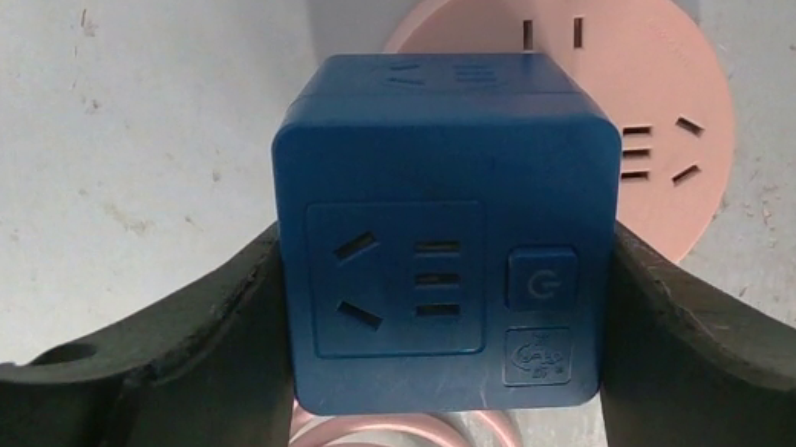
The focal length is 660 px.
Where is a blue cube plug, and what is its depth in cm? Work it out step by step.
Pixel: (447, 153)
Edges: (281, 235), (613, 232)
Span in the image = sqrt((613 - 281)**2 + (235 - 232)**2) = 332 px
Real span ~ 5.7 cm
Depth = focal length * real span / span in the image = 660 * 5.7 / 332 = 11.3 cm
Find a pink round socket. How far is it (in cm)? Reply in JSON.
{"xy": [551, 5], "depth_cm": 16.8}
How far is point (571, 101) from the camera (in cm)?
11.7
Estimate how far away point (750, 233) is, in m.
0.220
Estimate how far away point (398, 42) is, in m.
0.178
